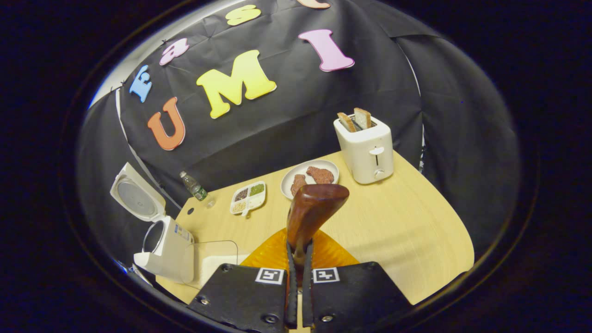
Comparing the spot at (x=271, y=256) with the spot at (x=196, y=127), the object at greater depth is the spot at (x=196, y=127).
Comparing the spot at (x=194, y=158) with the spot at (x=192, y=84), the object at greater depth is the spot at (x=194, y=158).
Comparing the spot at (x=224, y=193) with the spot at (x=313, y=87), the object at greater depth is the spot at (x=224, y=193).
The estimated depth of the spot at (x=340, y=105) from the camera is 58.5 cm.
